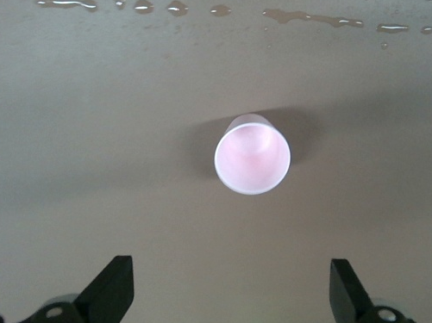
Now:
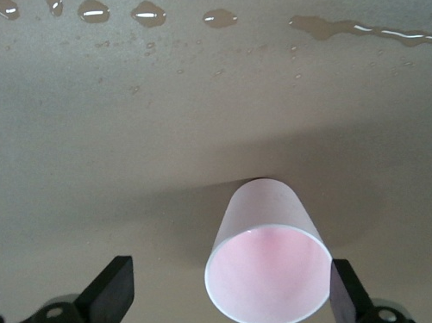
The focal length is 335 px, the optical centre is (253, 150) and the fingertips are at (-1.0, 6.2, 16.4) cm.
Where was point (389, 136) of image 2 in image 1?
[327, 85]
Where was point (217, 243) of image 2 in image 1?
[222, 137]
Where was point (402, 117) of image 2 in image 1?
[335, 72]
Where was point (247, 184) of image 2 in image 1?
[238, 117]
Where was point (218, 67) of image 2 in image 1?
[219, 41]
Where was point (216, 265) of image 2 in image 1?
[222, 149]
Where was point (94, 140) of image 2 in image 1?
[139, 90]
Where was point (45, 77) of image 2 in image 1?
[110, 48]
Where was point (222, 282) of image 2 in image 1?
[226, 161]
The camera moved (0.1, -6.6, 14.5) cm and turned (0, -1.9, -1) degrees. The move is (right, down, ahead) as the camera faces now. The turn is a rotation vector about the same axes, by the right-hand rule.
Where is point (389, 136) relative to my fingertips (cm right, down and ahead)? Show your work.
Match in image 1: (327, 85)
Lens distortion: small
Without the rotation = (327, 85) rotated by (0, 1.9, 1) degrees = (340, 86)
Parallax in y = 86 - 136 = -50 px
Pixels from centre = 86 - 150 = -64 px
Depth = (focal length · move down - pixels from centre · move ahead) / parallax = (335 · (-6.6) - (-64) · 14.5) / (-50) = (-2211 - (-928)) / (-50) = -1283 / (-50) = 25.7 cm
Right of the camera = (x - centre x) · depth / focal length = (389 - 253) · 25.7 / 335 = 10.4 cm
Down from the camera = (y - centre y) · depth / focal length = (136 - 150) · 25.7 / 335 = -1.1 cm
Offset = (right, down, depth) - fingertips = (10.4, -1.1, 25.7) - (-1.0, 6.2, 16.4) = (11.4, -7.3, 9.3) cm
Between the fingers? no
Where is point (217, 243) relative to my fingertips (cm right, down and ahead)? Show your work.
Match in image 1: (222, 137)
Lens distortion: small
Without the rotation = (222, 137) rotated by (0, 1.9, 1) degrees = (233, 137)
Parallax in y = 137 - 243 = -106 px
Pixels from centre = 137 - 150 = -13 px
Depth = (focal length · move down - pixels from centre · move ahead) / parallax = (335 · (-6.6) - (-13) · 14.5) / (-106) = (-2211 - (-188.5)) / (-106) = -2022.5 / (-106) = 19.1 cm
Right of the camera = (x - centre x) · depth / focal length = (217 - 253) · 19.1 / 335 = -2.1 cm
Down from the camera = (y - centre y) · depth / focal length = (243 - 150) · 19.1 / 335 = 5.3 cm
Offset = (right, down, depth) - fingertips = (-2.1, 5.3, 19.1) - (-1.0, 6.2, 16.4) = (-1.1, -0.9, 2.7) cm
Between the fingers? no
